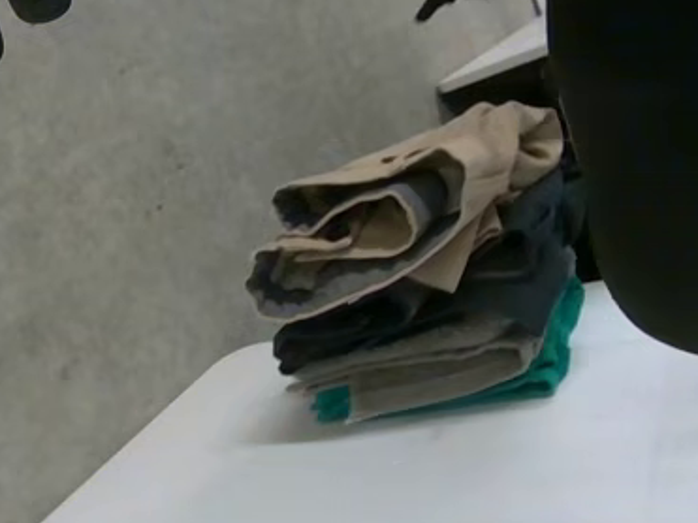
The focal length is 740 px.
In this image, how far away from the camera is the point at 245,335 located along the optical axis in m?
1.008

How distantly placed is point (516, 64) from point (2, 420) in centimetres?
136.6

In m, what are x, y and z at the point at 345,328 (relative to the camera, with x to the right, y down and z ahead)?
(-0.004, 0.050, 0.567)

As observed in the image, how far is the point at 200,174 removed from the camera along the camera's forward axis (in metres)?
0.990

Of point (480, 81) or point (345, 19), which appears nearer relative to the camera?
point (345, 19)

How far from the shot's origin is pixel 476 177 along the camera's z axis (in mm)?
500

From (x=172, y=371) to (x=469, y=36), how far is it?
1.457 metres

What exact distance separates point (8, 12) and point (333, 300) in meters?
0.526

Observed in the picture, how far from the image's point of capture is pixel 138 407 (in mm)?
826

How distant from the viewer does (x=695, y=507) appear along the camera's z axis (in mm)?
413

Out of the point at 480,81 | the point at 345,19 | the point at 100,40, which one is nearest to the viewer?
the point at 100,40

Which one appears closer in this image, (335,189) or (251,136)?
(335,189)

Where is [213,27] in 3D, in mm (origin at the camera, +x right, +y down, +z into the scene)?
(-202, -351, 1077)

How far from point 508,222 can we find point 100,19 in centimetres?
60.5

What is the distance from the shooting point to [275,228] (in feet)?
3.653

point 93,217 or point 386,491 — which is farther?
point 93,217

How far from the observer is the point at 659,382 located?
0.531m

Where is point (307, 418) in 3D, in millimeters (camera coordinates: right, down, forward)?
(-39, 143, 681)

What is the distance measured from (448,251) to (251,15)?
31.08 inches

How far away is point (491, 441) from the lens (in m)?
0.538

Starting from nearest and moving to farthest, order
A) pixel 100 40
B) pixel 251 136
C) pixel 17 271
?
pixel 17 271
pixel 100 40
pixel 251 136

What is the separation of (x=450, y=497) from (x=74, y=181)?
1.789 feet

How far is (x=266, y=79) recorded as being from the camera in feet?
3.821
